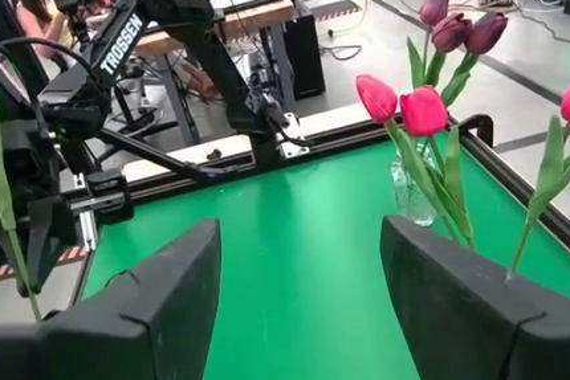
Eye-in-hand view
<question>what's the forward distance to the green flower stem at 11,232 from the fingertips along the gripper's axis
(Unit: meters) Round it.</question>
<answer>It's 0.21 meters.</answer>
<question>Which side of the fingers is the green flower stem at 11,232 on, and how far over (meters)? Round it.</question>
<answer>0.21 meters left, roughly.</answer>
